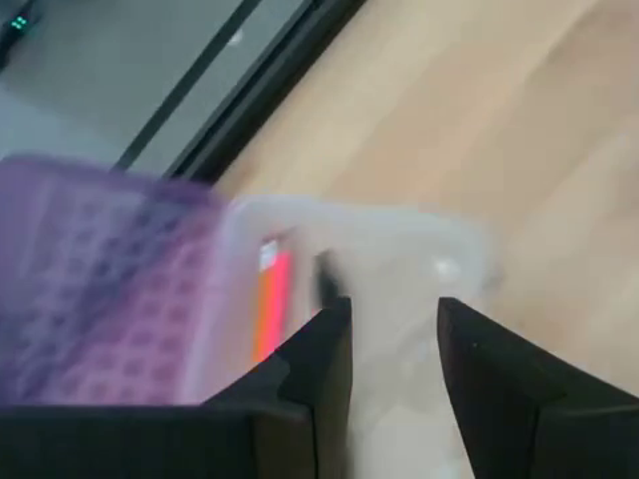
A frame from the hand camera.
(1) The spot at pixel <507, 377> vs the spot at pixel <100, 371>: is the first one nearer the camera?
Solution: yes
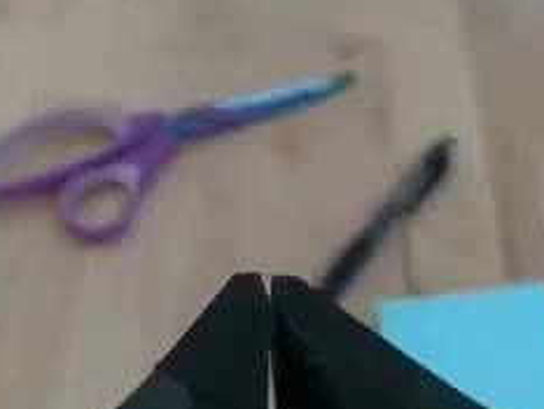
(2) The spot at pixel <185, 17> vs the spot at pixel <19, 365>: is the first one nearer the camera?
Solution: no
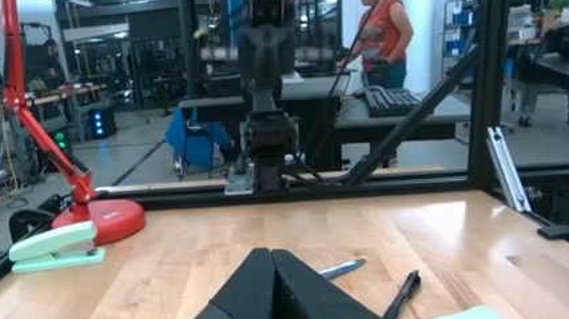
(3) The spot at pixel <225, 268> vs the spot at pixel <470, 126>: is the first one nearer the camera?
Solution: yes
